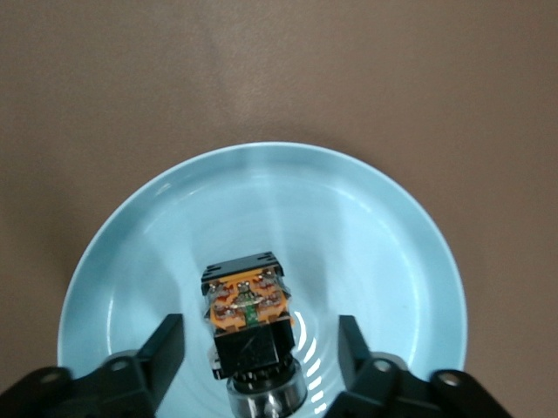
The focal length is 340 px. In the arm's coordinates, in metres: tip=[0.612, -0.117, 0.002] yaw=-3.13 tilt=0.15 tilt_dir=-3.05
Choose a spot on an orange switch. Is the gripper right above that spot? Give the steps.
Orange switch: at (248, 318)
Spot straight below the gripper: (260, 340)
Gap right in the picture ≈ -0.007 m
Gap up in the picture ≈ 0.021 m
Picture right, in the arm's axes = (cos(yaw), sin(yaw)) = (cos(-3.13), sin(-3.13)) = (-1.000, -0.012)
Picture up, in the arm's axes = (-sin(yaw), cos(yaw)) = (0.012, -1.000)
Move = gap right × picture right + gap up × picture up = -0.007 × (-1.000, -0.012) + 0.021 × (0.012, -1.000) = (0.007, -0.021) m
Target = tip + move = (0.612, -0.117) + (0.007, -0.021) = (0.619, -0.138) m
Distance to move = √(0.007² + (-0.021)²) = 0.022 m
Lined up (within 0.02 m)? 0.022 ≥ 0.02, so no
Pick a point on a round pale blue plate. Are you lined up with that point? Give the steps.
Round pale blue plate: at (366, 235)
Spot straight below the gripper: (260, 340)
Gap right in the picture ≈ 0.056 m
Gap up in the picture ≈ 0.049 m
Picture right, in the arm's axes = (cos(yaw), sin(yaw)) = (cos(-3.13), sin(-3.13)) = (-1.000, -0.012)
Picture up, in the arm's axes = (-sin(yaw), cos(yaw)) = (0.012, -1.000)
Move = gap right × picture right + gap up × picture up = 0.056 × (-1.000, -0.012) + 0.049 × (0.012, -1.000) = (-0.055, -0.050) m
Target = tip + move = (0.612, -0.117) + (-0.055, -0.050) = (0.557, -0.167) m
Distance to move = √((-0.055)² + (-0.050)²) = 0.074 m
Lined up (within 0.02 m)? 0.074 ≥ 0.02, so no
